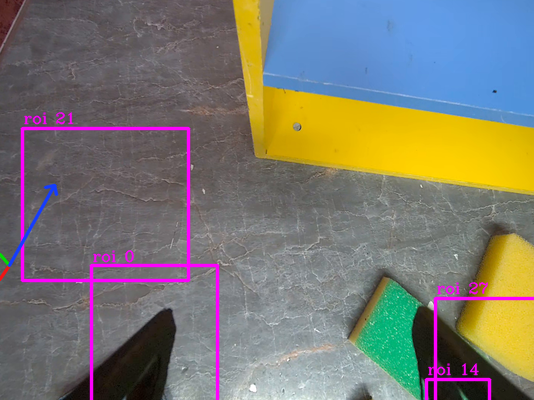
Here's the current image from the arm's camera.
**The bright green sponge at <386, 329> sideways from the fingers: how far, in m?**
Right: 0.086 metres.

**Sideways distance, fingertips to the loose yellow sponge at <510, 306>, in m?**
Right: 0.212 metres.

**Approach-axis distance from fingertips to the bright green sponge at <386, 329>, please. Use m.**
0.090 metres.

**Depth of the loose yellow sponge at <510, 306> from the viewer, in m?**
0.248 metres.

